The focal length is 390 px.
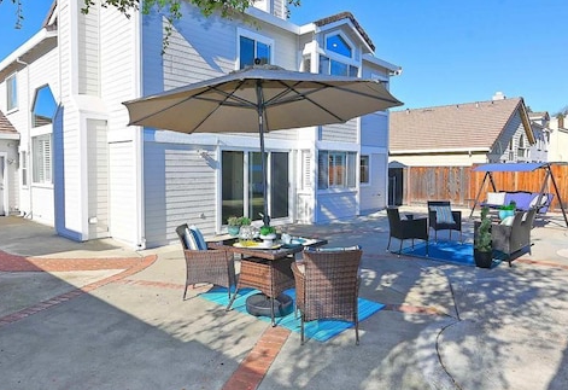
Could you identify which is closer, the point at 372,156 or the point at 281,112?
the point at 281,112

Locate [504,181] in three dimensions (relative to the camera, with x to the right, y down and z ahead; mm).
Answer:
(9835, -614, 18193)

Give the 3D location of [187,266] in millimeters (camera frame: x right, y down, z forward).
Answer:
(-1298, 947, 5207)

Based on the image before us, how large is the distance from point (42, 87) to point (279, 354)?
12.1m

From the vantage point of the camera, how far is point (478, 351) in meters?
4.02

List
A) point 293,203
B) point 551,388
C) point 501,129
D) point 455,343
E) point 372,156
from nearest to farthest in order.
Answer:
point 551,388 < point 455,343 < point 293,203 < point 372,156 < point 501,129

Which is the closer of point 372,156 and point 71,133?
point 71,133

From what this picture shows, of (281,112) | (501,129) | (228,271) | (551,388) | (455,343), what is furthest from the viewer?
(501,129)

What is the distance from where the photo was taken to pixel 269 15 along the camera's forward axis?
35.7 ft

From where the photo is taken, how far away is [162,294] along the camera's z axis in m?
5.54

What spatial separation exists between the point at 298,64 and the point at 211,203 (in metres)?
5.59

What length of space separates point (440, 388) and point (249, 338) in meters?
1.85

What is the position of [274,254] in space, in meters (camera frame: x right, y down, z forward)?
(-0.12, 0.68, 4.59)

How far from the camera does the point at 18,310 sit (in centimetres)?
482

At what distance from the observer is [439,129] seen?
75.7 feet

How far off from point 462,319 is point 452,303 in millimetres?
585

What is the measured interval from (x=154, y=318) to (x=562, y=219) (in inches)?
598

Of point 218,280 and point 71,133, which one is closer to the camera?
point 218,280

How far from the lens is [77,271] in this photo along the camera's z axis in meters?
6.71

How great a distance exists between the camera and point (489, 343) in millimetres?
4211

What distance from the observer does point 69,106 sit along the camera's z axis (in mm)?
9291

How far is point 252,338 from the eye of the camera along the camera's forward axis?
4177 mm

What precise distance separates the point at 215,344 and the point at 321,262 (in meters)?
1.36
